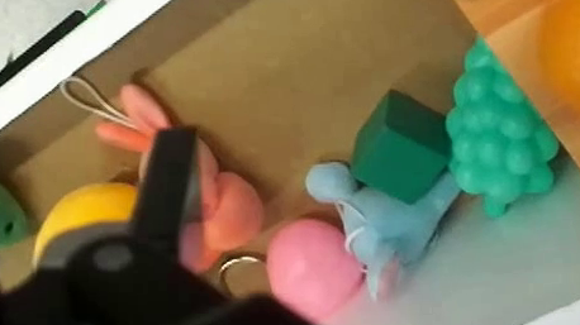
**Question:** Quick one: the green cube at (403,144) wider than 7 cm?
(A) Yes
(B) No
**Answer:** B

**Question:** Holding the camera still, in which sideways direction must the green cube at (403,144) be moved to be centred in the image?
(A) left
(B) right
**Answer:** A

